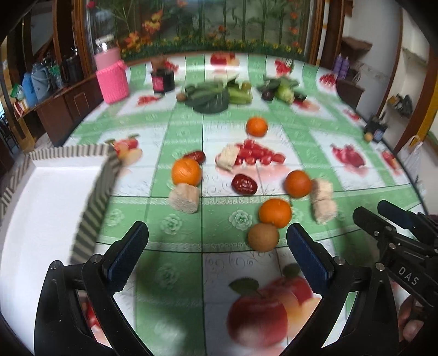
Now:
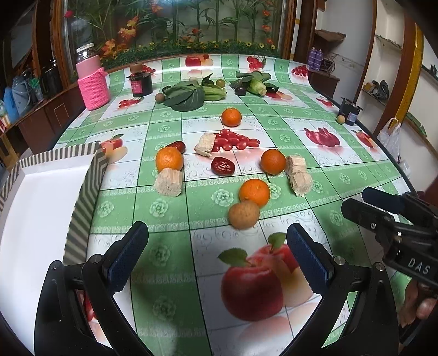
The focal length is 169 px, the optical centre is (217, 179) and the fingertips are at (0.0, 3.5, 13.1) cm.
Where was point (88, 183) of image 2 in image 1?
[97, 188]
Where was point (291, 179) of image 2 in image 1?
[315, 205]
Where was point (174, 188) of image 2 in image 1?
[189, 206]
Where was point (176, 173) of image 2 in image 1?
[192, 190]
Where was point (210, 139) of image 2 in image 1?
[233, 153]
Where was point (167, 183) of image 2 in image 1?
[182, 201]
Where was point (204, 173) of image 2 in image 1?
[223, 189]
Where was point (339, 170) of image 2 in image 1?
[362, 195]
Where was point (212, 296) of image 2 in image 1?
[217, 323]
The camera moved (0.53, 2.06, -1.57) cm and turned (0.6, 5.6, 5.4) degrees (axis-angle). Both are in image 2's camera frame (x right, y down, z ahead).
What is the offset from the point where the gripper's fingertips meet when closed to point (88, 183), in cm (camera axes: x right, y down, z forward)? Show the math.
Same point in image 1: (97, 188)
Lens distortion: too large to triangulate
Estimated depth ≈ 14.5 cm
Right of the camera ≈ -14.1 cm
Down from the camera ≈ 0.5 cm
From the fingertips = (right, down, depth) - fingertips = (-14.1, 0.5, 14.5) - (0.0, 3.5, 13.1) = (-14.1, -3.0, 1.4) cm
Would the fingertips close on that exact spot? no
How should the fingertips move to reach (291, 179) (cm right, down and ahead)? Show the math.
Same point in image 1: (315, 205)
Lens distortion: too large to triangulate
Estimated depth ≈ 18.3 cm
Right of the camera ≈ 8.7 cm
Down from the camera ≈ 0.0 cm
From the fingertips = (right, down, depth) - fingertips = (8.7, 0.0, 18.3) - (0.0, 3.5, 13.1) = (8.7, -3.5, 5.2) cm
Would the fingertips close on that exact spot? no
